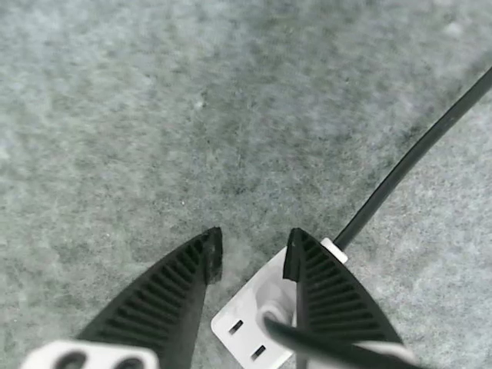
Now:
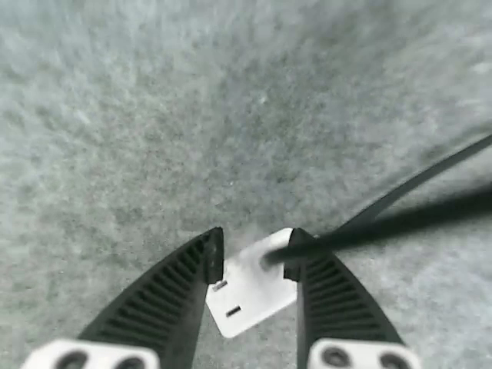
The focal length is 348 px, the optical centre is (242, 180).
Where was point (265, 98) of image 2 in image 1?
[204, 101]
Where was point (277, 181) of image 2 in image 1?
[236, 194]
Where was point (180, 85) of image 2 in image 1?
[102, 101]
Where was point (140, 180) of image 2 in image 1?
[79, 213]
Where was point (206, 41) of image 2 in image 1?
[122, 45]
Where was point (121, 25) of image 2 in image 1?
[23, 43]
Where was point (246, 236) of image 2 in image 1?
hidden
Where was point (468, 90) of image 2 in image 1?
[448, 55]
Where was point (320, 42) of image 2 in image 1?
[257, 26]
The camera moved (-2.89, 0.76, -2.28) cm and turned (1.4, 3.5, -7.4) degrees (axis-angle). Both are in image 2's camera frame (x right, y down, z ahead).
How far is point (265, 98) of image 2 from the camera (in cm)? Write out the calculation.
In image 1: (204, 101)
Lens distortion: small
With the camera's turn undone = (204, 101) rotated by (-1.4, -3.5, 7.4) degrees = (193, 104)
Parallax in x = 193 - 265 = -72 px
Pixels from centre = 193 - 242 = -49 px
Depth = (focal length * move right - pixels from centre * move ahead) / parallax = (348 * (-2.89) - (-49) * (-2.28)) / (-72) = (-1005.72 - 111.72) / (-72) = -1117.44 / (-72) = 15.5 cm
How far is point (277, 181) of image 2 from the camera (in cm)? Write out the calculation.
In image 1: (236, 194)
Lens distortion: small
With the camera's turn undone = (236, 194) rotated by (-1.4, -3.5, 7.4) degrees = (212, 200)
Parallax in x = 212 - 277 = -65 px
Pixels from centre = 212 - 242 = -30 px
Depth = (focal length * move right - pixels from centre * move ahead) / parallax = (348 * (-2.89) - (-30) * (-2.28)) / (-65) = (-1005.72 - 68.4) / (-65) = -1074.12 / (-65) = 16.5 cm
